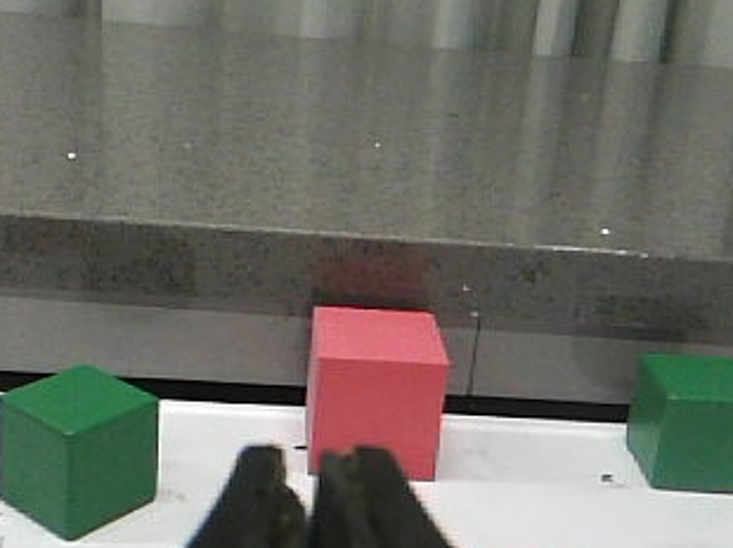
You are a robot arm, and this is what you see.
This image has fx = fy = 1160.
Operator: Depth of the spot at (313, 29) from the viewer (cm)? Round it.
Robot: 115
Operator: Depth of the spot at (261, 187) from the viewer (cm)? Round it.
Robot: 63
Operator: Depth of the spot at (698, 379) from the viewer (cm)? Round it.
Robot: 55
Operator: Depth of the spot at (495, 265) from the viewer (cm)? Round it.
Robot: 57
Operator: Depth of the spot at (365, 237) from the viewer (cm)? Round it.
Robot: 57
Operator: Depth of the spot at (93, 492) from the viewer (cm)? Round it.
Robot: 47
